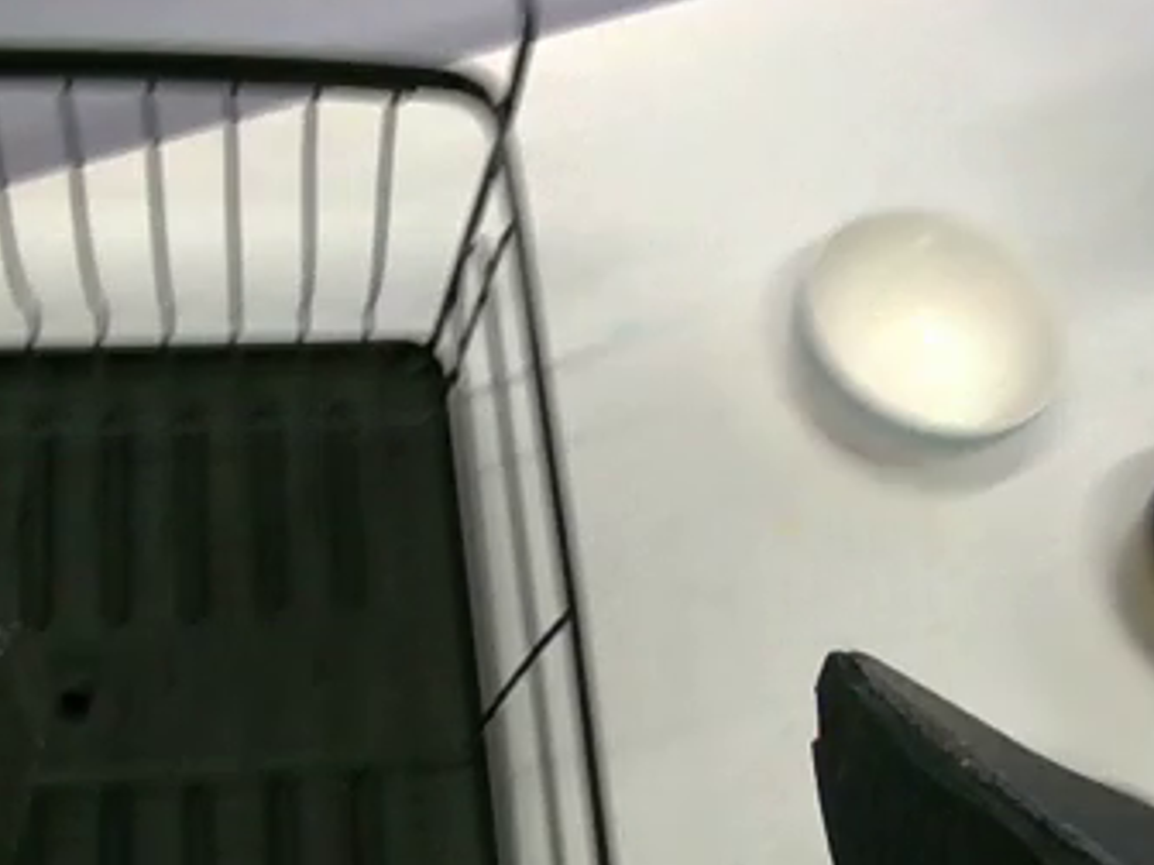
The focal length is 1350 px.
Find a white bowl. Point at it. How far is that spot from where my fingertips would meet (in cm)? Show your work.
Where the fingertips would meet: pixel (425, 677), depth ≈ 14.9 cm
White bowl: pixel (932, 327), depth ≈ 65.1 cm
Ahead = object depth - fingertip depth = 65.1 - 14.9 = 50.2 cm
Right of the fingertips ≈ 22.6 cm
Down from the fingertips ≈ -10.9 cm
Distance = sqrt(ahead^2 + right^2 + down^2) = sqrt(50.2^2 + 22.6^2 + (-10.9)^2) = 56.1 cm
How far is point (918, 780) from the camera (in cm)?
11.7
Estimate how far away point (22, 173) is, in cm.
63.1
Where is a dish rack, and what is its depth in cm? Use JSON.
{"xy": [145, 362], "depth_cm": 55.7}
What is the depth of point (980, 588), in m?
0.591
